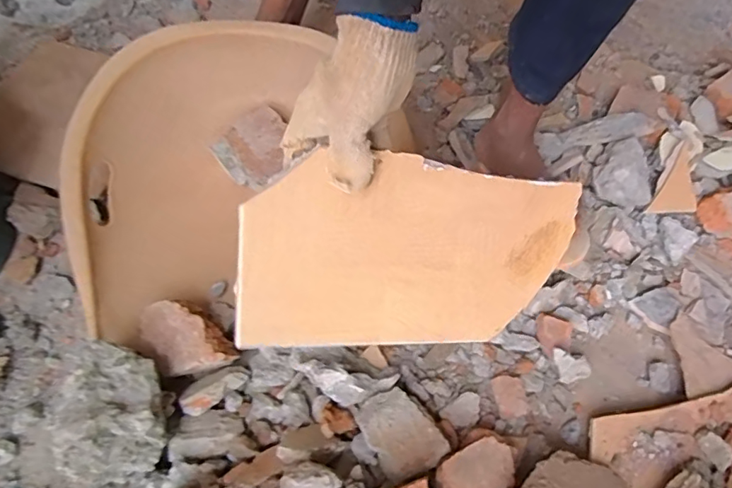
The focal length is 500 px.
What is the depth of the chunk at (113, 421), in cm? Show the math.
Endpoints: (106, 342), (106, 481)
True size ≈ 14.0 cm
Size in pixels = 481 − 342 = 139 px
Distance from the camera = focal length × true size / size in pixels = 500 × 14.0 / 139 = 50.4 cm
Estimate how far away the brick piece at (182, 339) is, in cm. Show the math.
Endpoints: (141, 342), (232, 342)
True size ≈ 10.7 cm
Size in pixels = 232 − 141 = 91 px
Distance from the camera = focal length × true size / size in pixels = 500 × 10.7 / 91 = 58.8 cm
